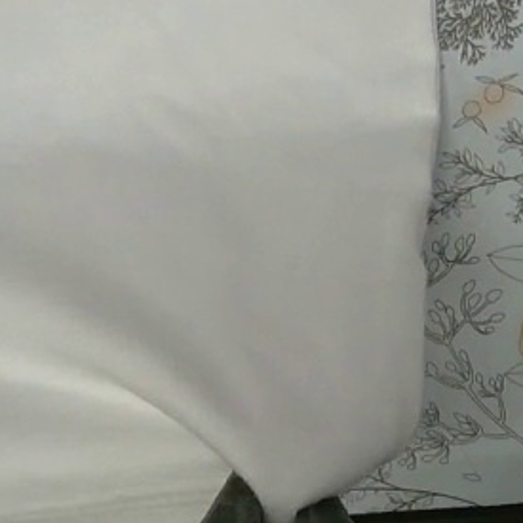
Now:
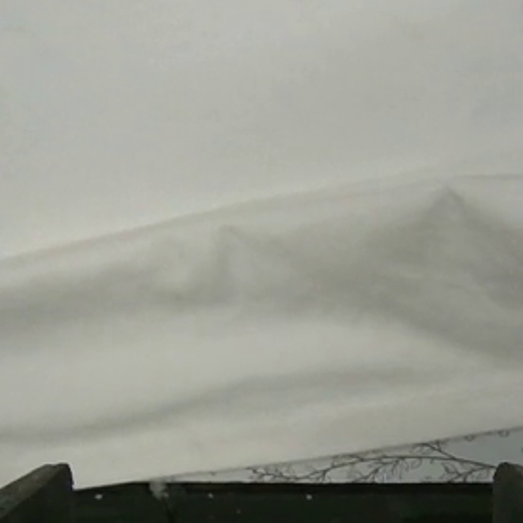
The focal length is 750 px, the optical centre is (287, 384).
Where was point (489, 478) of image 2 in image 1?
[433, 504]
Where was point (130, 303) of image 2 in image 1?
hidden
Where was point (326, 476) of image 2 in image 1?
hidden
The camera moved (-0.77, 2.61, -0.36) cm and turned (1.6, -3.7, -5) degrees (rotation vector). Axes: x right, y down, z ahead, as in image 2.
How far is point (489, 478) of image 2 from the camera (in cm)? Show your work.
In image 1: (433, 504)
Lens distortion: small
Corrected for the turn = (433, 504) rotated by (-1.6, 3.7, 5) degrees = (473, 542)
Disparity in y = 542 - 478 = 64 px
Pixels from centre = 542 - 384 = 158 px
Depth = (focal length × move down - pixels from centre × move ahead) / disparity = (750 × 2.61 - 158 × (-0.36)) / 64 = (1957.5 - (-56.88)) / 64 = 2014.38 / 64 = 31.5 cm
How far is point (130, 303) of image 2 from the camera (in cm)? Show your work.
In image 1: hidden, so can't triangulate
Estimated depth ≈ 35.5 cm
